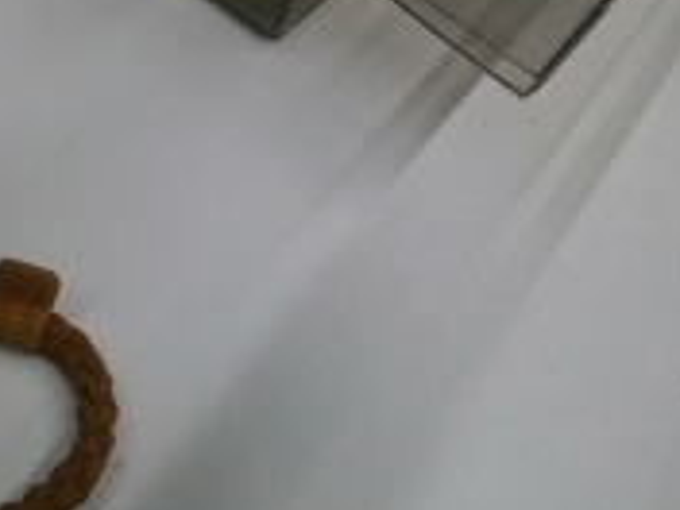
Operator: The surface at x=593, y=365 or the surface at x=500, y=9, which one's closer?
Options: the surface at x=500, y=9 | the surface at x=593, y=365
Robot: the surface at x=500, y=9
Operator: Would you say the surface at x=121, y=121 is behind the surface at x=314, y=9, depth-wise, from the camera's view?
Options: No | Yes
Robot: No
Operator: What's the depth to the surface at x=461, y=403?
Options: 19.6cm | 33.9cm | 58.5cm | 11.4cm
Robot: 19.6cm
